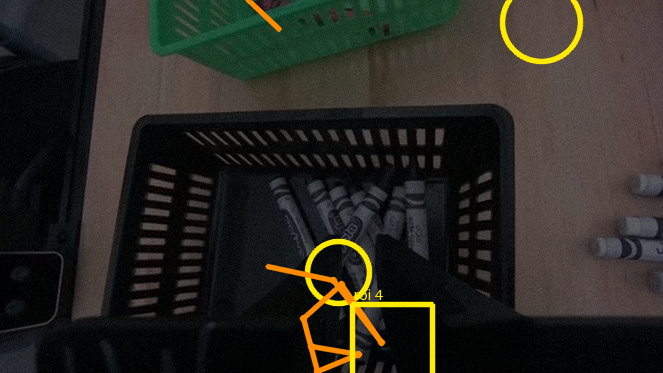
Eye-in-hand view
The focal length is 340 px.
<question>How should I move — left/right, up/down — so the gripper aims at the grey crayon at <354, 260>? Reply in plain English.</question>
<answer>Roughly 0.0cm left and 2.7cm down.</answer>
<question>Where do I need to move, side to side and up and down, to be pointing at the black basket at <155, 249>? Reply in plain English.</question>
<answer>I'd say 9.2cm left and 2.6cm down.</answer>
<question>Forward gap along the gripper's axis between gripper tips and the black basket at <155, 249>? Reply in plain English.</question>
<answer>About 4.0cm.</answer>
